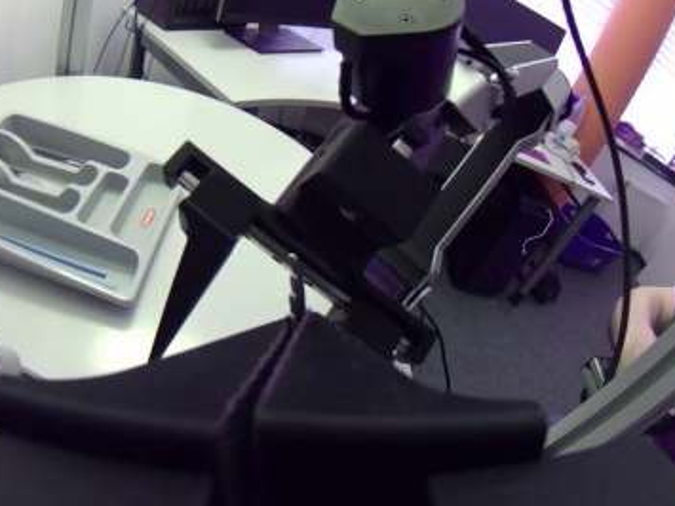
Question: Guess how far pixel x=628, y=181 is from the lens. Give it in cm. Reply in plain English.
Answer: Pixel x=628, y=181 has a depth from the camera of 271.9 cm.

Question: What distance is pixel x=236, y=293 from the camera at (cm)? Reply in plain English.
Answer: From the lens, pixel x=236, y=293 is about 57.6 cm away.

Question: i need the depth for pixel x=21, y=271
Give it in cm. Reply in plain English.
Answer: Along the camera's viewing axis, pixel x=21, y=271 is 44.9 cm out.

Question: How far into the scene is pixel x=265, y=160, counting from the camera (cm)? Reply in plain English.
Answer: The distance between the lens and pixel x=265, y=160 is 83.5 cm.

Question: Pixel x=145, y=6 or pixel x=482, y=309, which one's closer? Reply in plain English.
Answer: For pixel x=482, y=309 versus pixel x=145, y=6, closer to the camera is pixel x=145, y=6.

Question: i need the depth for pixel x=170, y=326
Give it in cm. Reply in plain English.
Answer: The camera sees pixel x=170, y=326 at a depth of 18.6 cm.

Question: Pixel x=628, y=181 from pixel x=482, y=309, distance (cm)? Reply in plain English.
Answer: The distance of pixel x=628, y=181 from pixel x=482, y=309 is about 188.8 cm.

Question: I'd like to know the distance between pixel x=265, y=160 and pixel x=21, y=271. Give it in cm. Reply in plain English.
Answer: The 3D distance between pixel x=265, y=160 and pixel x=21, y=271 comes to 51.4 cm.

